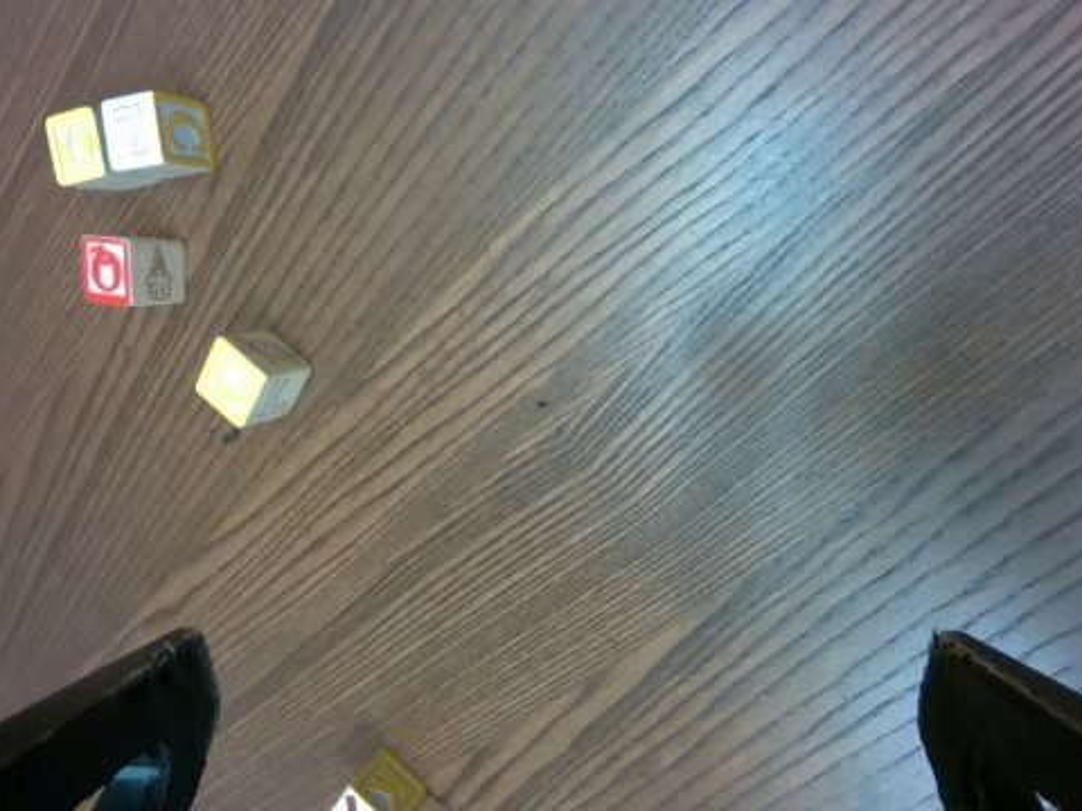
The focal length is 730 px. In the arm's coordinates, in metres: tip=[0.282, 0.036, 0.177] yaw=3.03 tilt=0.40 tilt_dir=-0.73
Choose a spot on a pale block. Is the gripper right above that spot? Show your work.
Pale block: pixel (156, 122)
Going straight down, the gripper lands at: (732, 402)
Error right in the picture ≈ -0.238 m
Error up in the picture ≈ 0.106 m
Picture right, in the arm's axes = (cos(yaw), sin(yaw)) = (cos(3.03), sin(3.03)) = (-0.994, 0.111)
Picture up, in the arm's axes = (-sin(yaw), cos(yaw)) = (-0.111, -0.994)
Move = error right × picture right + error up × picture up = -0.238 × (-0.994, 0.111) + 0.106 × (-0.111, -0.994) = (0.225, -0.132) m
New position = tip + move = (0.282, 0.036) + (0.225, -0.132) = (0.507, -0.096) m
Distance to move = √(0.225² + (-0.132)²) = 0.261 m
Lined up (within 0.02 m)? 0.261 ≥ 0.02, so no
